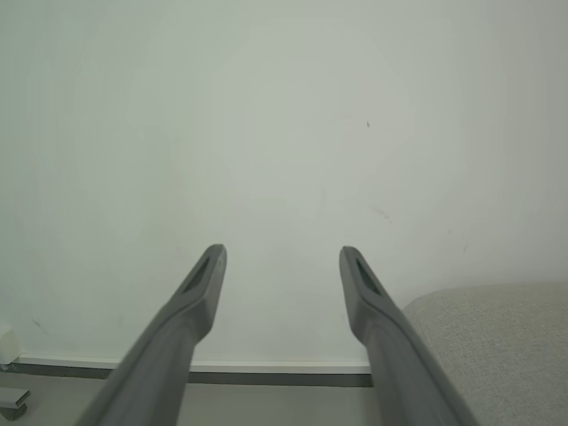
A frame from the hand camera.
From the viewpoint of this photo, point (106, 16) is 52 cm away.
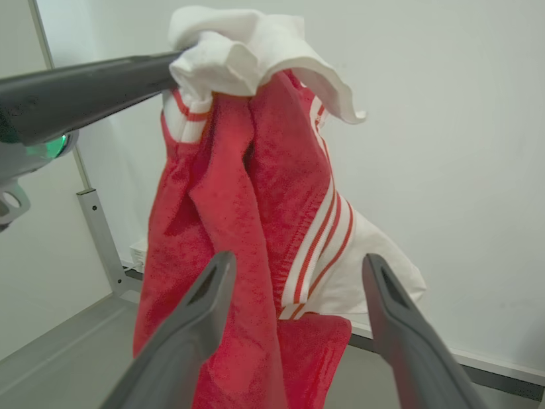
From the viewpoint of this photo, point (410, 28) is 49 cm away.
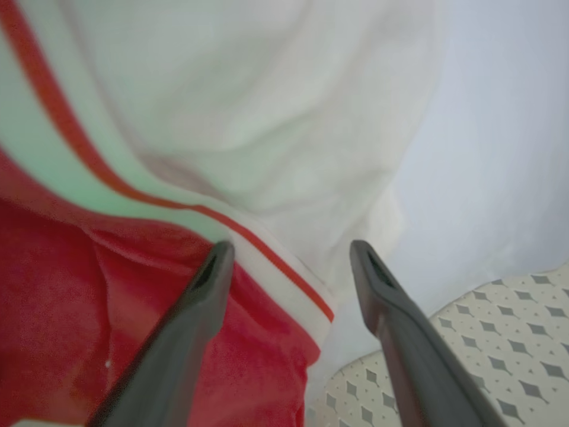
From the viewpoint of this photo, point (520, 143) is 22 cm away.
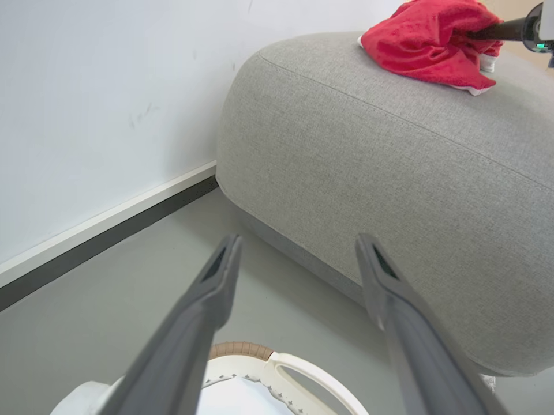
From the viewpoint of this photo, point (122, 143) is 44 cm away.
